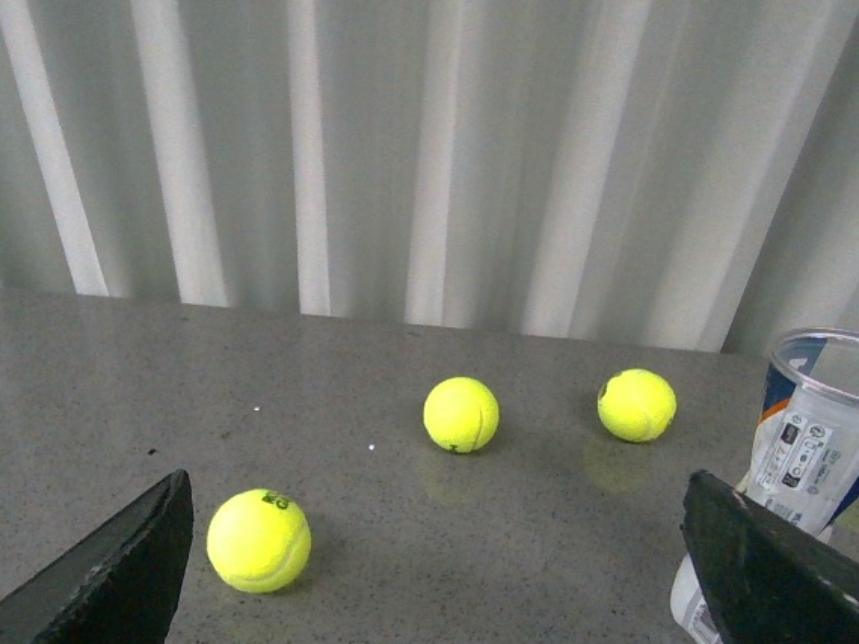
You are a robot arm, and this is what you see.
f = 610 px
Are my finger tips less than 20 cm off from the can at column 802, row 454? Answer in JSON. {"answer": false}
